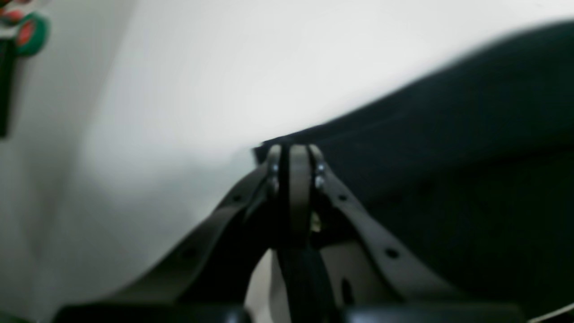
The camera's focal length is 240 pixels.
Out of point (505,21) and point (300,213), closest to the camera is point (300,213).
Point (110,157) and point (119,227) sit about 7 cm from each other.
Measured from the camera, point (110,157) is 26 cm away.
